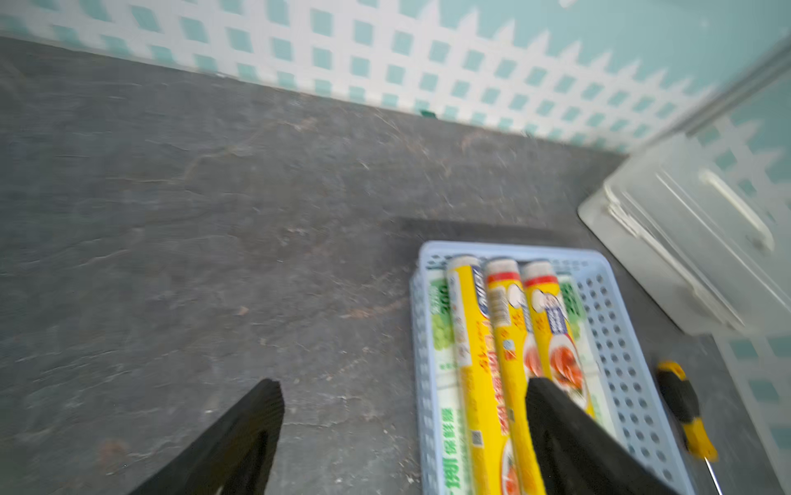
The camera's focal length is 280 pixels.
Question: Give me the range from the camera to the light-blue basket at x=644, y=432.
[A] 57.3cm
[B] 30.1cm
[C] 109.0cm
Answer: [B] 30.1cm

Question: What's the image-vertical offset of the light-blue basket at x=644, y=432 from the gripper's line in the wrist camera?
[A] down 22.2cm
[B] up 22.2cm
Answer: [A] down 22.2cm

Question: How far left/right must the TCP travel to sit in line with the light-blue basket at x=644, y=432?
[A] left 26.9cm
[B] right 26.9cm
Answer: [B] right 26.9cm

